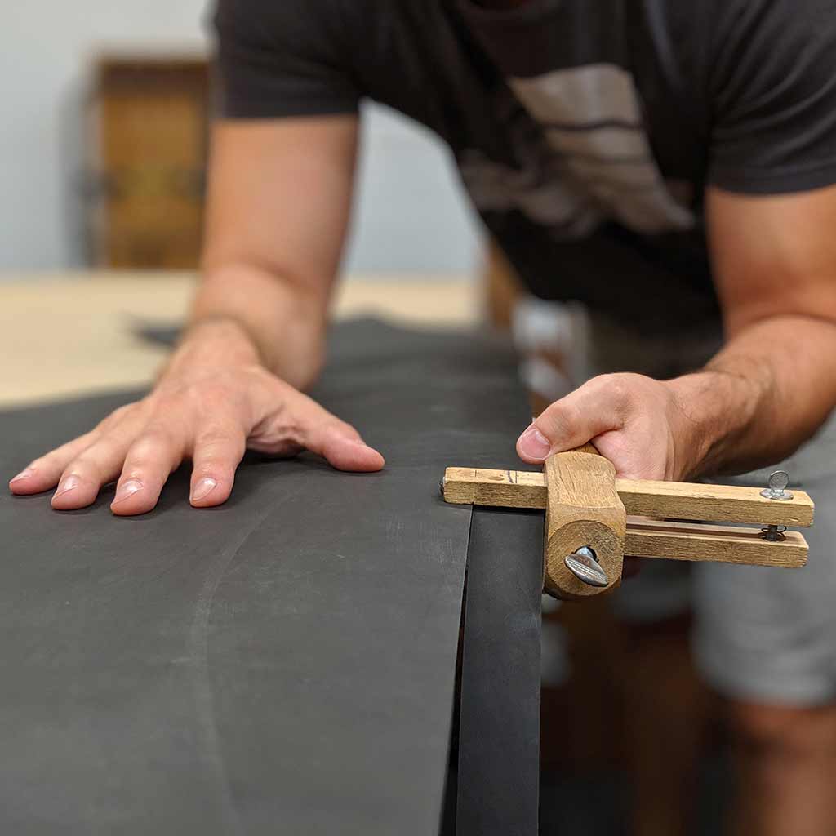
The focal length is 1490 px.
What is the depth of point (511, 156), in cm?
126.5
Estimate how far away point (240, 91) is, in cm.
126.2
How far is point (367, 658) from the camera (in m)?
0.79
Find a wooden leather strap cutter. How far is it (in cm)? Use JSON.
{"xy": [627, 525], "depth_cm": 87.9}
